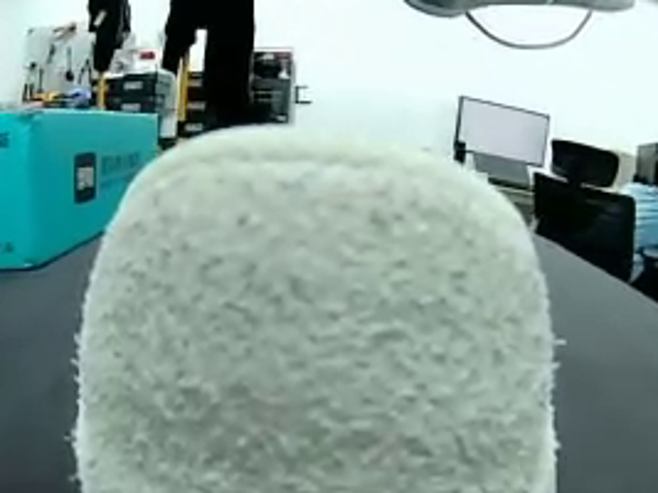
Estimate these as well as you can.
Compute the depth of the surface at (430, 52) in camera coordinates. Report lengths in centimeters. 314.1 cm
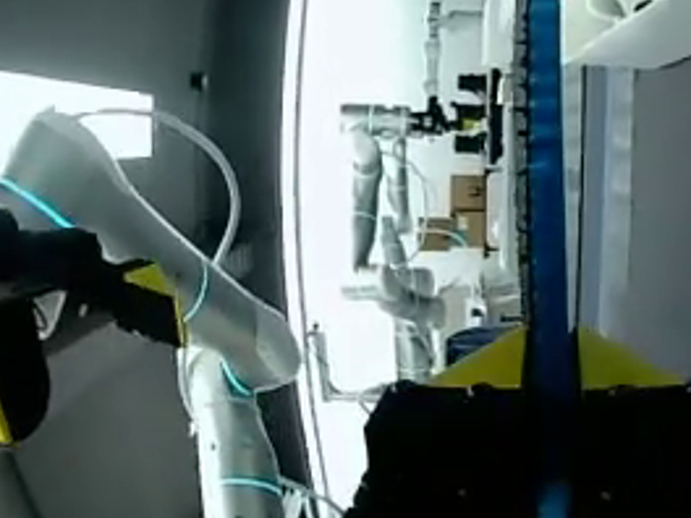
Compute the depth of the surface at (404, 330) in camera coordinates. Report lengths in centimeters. 192.4 cm
